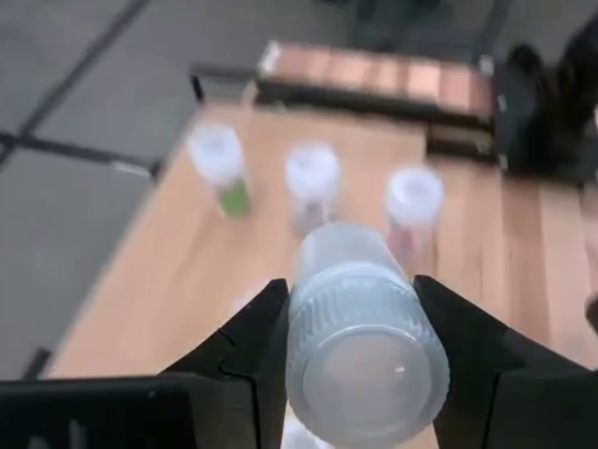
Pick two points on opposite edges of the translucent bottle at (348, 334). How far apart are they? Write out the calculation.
Real size ≈ 2.9 cm
Edges: (289, 331), (437, 340)
Size in pixels = √((437 - 289)² + (340 - 331)²) = 148 px
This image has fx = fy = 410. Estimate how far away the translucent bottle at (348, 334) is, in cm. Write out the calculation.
Distance from the camera = focal length × real size / size in pixels = 410 × 2.9 / 148 = 8.0 cm
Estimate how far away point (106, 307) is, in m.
0.246
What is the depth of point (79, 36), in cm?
207.0
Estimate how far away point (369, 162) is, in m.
0.306
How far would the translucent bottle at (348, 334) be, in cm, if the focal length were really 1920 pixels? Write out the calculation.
Distance from the camera = focal length × real size / size in pixels = 1920 × 2.9 / 148 = 37.6 cm
